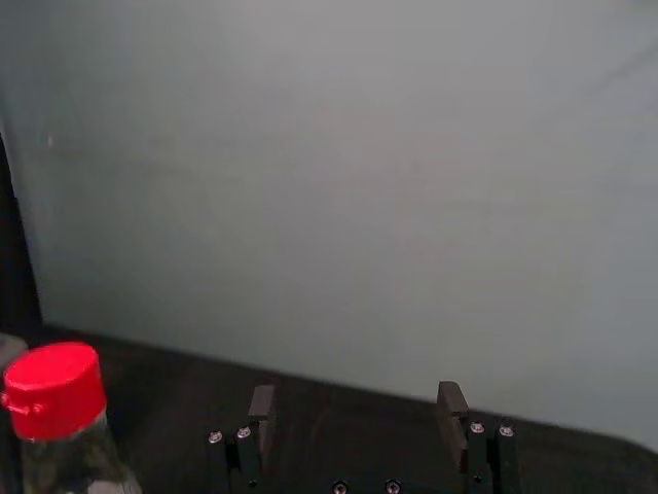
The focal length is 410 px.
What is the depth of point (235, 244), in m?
0.72
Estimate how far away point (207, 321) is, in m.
0.78
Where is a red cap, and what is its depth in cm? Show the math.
Pixel: (53, 396)
Endpoints: (44, 347), (60, 438)
Apparent size = sqrt((60 - 44)^2 + (438 - 347)^2) = 92 px
Physical size: about 3.4 cm
Distance from the camera = focal length * physical size / apparent size = 410 * 3.4 / 92 = 15.2 cm
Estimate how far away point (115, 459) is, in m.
0.17
